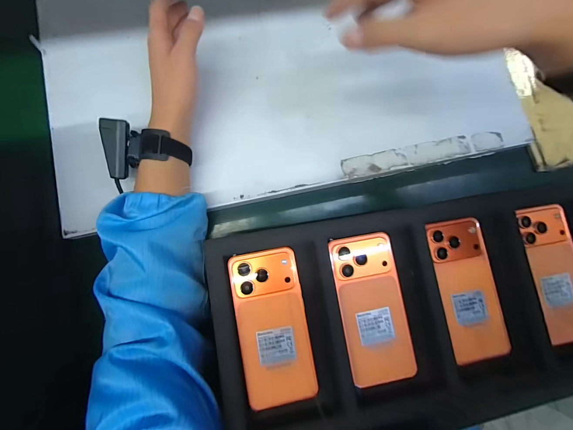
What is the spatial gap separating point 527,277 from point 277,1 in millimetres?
514

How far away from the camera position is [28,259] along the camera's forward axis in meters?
0.279

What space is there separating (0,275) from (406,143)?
0.495 meters

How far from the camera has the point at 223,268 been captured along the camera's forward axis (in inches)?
11.51

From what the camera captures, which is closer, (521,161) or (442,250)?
(442,250)

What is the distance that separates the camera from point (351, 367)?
0.296 metres

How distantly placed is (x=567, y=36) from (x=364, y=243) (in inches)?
8.81

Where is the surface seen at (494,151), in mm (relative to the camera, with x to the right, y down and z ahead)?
(322, -99, 416)

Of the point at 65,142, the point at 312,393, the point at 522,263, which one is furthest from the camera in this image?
the point at 65,142

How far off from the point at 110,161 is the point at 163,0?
0.200 meters

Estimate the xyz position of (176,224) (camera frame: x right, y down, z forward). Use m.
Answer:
(-0.127, 0.011, 0.310)

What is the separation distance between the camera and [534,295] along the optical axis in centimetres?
31.4

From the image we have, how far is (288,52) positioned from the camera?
1.344ft

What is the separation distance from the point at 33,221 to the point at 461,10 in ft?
1.427

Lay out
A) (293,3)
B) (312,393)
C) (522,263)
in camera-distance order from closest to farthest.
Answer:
(312,393) → (522,263) → (293,3)

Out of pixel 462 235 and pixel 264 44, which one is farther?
pixel 264 44

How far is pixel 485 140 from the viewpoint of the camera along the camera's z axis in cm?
41.3

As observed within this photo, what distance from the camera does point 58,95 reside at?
0.378 m

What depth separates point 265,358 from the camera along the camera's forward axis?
293 mm

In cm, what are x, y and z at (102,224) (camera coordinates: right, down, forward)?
(-19.5, 1.0, 28.6)

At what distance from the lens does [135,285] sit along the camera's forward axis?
27.8 centimetres
